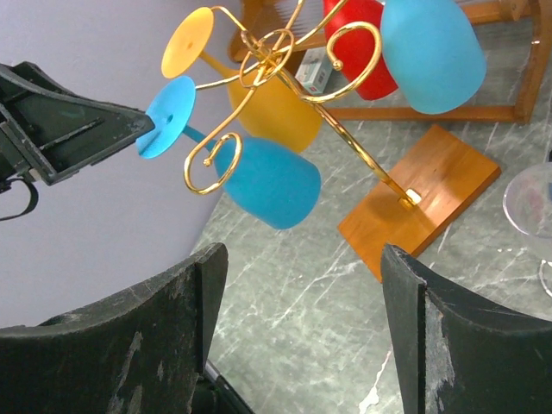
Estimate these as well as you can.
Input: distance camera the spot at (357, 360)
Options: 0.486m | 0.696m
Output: 0.486m
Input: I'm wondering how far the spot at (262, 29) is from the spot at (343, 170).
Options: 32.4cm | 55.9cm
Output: 32.4cm
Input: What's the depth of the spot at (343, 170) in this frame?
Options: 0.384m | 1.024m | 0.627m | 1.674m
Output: 0.627m
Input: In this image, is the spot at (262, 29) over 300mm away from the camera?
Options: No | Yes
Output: Yes
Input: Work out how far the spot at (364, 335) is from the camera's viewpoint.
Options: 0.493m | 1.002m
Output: 0.493m
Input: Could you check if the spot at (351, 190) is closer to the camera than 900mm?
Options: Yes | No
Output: Yes
